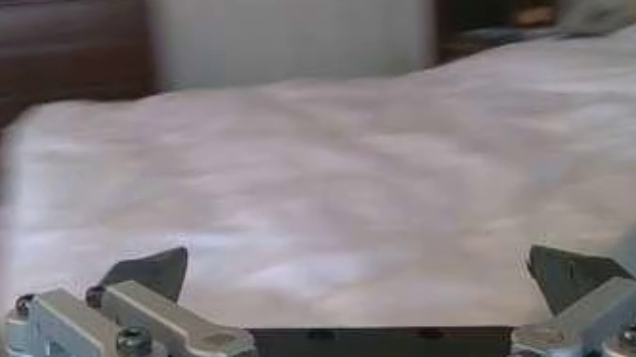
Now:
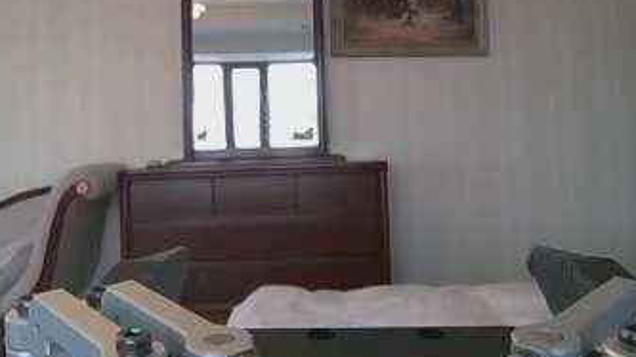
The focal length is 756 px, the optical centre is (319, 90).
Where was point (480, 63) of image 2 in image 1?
out of view
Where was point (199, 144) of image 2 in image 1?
out of view
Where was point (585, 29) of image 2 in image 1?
out of view
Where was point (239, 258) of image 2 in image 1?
out of view
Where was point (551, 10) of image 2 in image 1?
out of view
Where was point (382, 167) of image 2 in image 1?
out of view
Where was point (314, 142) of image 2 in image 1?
out of view
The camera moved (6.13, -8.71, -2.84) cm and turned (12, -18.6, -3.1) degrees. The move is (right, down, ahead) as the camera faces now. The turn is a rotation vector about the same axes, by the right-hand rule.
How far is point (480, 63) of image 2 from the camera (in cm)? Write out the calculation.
In image 1: out of view, so can't triangulate
Depth ≈ 382.5 cm
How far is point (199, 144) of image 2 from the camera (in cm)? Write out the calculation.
In image 1: out of view, so can't triangulate
Depth ≈ 367.9 cm
